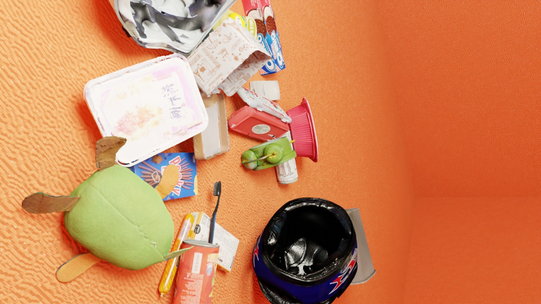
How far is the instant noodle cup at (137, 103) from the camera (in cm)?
61.8
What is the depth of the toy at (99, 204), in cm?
56.9
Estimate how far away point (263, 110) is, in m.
0.915
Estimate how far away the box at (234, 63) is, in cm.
77.2
